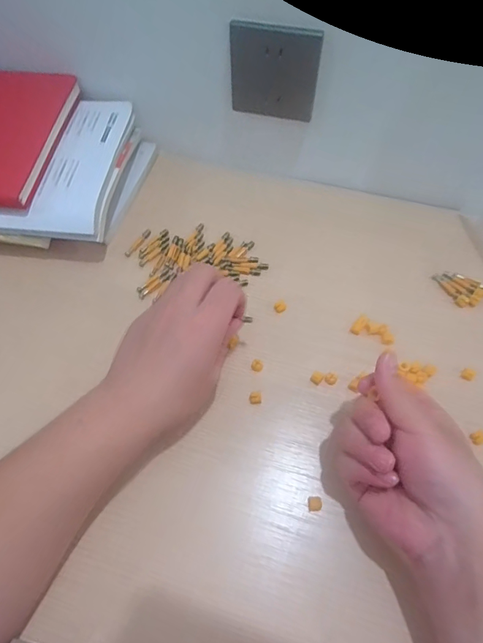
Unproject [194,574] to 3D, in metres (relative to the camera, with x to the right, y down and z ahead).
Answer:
(-0.036, 0.196, 0.319)

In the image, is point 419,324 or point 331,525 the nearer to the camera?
point 331,525

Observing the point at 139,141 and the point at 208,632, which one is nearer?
the point at 208,632

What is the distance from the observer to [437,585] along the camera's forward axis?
0.818ft

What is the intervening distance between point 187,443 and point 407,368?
0.21 meters

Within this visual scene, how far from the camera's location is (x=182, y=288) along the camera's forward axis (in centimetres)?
33.0

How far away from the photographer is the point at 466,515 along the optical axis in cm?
24.3

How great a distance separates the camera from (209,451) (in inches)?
14.06

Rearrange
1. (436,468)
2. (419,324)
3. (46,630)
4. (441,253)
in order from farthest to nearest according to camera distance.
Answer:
(441,253), (419,324), (46,630), (436,468)

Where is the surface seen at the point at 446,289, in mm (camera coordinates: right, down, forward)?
(209, -33, 421)

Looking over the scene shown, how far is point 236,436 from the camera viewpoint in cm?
36.2

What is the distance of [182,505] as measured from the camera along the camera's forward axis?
0.34 meters

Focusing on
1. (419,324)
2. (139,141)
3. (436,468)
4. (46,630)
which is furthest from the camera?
(139,141)

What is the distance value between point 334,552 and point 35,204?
0.42m

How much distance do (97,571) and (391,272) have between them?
37.9cm

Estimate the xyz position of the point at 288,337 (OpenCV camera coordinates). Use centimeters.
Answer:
(4.6, 1.5, 40.7)

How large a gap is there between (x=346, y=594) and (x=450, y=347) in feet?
0.76

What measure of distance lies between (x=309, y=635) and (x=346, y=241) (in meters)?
0.36

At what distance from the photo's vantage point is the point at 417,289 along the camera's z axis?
42.2 centimetres

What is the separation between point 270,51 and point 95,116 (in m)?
0.21

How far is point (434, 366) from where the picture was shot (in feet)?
1.24

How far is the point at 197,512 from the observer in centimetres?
33.9
